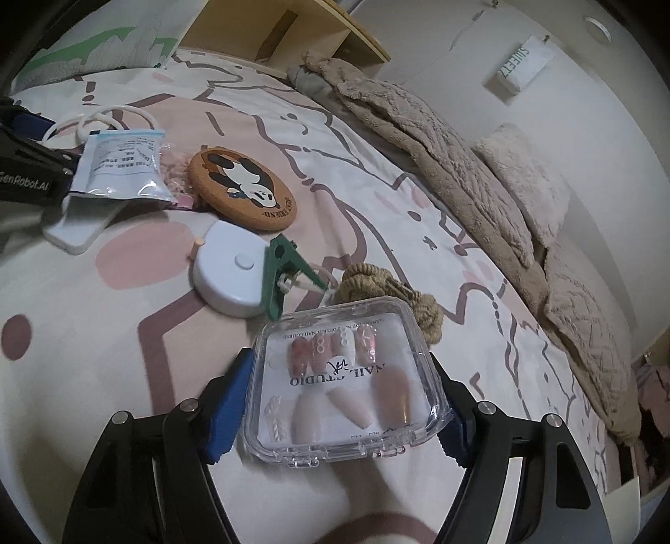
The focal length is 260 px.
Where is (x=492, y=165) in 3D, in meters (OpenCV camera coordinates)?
(0.440, -0.349, 0.576)

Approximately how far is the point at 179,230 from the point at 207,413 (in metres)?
0.107

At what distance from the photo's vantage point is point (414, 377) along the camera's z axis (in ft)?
0.296

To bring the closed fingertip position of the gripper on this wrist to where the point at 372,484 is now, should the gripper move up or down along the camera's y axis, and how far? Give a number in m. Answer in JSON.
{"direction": "down", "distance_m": 0.054}

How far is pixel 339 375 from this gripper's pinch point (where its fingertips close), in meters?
0.031

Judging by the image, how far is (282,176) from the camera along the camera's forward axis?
230 mm

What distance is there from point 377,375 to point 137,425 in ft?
0.298

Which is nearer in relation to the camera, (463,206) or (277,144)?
(277,144)

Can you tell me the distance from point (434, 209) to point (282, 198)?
33.0 centimetres

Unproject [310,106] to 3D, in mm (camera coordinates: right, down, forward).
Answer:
(-58, -392, 454)

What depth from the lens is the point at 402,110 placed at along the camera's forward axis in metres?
0.500

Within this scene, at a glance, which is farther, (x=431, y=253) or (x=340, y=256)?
(x=431, y=253)

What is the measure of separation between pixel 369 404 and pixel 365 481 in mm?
46

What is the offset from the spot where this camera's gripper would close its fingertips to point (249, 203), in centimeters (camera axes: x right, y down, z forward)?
(-6.1, -9.4, 3.3)

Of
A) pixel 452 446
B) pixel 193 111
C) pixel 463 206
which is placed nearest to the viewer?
pixel 452 446

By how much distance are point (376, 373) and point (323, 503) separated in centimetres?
6.1

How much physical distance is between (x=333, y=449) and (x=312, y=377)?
0.103 feet

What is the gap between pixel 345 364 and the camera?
0.102m

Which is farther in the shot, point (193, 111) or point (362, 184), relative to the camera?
point (362, 184)

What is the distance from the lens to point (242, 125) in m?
0.240

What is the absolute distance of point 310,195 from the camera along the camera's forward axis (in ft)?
0.771

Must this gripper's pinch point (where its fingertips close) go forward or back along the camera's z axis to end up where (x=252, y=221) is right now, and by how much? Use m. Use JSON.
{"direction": "forward", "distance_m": 0.027}

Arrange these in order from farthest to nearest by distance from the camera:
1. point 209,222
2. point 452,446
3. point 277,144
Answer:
point 277,144 → point 209,222 → point 452,446

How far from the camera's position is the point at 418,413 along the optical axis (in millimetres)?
79

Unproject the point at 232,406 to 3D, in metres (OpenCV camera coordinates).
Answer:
(-0.037, 0.042, 0.079)

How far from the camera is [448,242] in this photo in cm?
36.2

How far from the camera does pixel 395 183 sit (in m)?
0.413
